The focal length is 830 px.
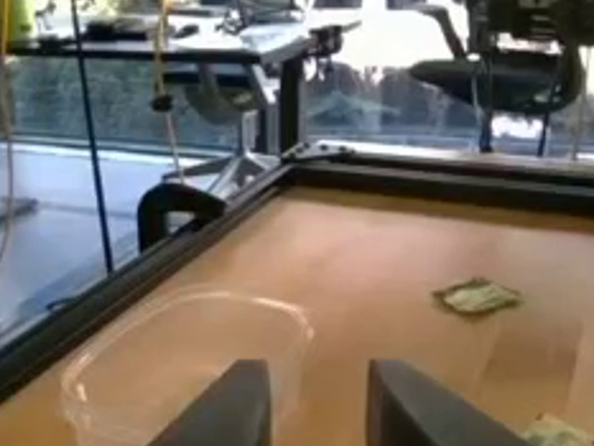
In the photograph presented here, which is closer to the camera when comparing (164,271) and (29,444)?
(29,444)

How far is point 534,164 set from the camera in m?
0.810

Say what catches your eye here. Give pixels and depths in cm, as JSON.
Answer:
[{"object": "bin", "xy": [166, 355], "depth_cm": 46.2}]

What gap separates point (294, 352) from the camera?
44.0 centimetres

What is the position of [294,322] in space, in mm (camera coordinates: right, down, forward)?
(-2, 55, 458)

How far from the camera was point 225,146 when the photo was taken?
3361mm

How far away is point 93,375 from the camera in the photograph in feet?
1.407

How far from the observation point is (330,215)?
73.2cm

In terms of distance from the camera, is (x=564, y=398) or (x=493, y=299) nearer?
(x=564, y=398)

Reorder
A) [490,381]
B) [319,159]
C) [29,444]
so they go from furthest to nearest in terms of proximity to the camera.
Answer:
[319,159] > [490,381] > [29,444]

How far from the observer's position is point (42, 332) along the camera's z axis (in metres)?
0.499

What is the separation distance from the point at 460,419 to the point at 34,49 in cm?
218.7

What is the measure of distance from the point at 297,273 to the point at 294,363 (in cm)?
18.0

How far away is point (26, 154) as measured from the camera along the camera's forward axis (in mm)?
3743

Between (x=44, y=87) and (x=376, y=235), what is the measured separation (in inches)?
123.76

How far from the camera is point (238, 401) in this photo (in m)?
0.089

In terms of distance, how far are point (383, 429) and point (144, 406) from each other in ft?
1.231

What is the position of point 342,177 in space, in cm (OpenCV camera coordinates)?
(4.2, -4.3, 80.0)
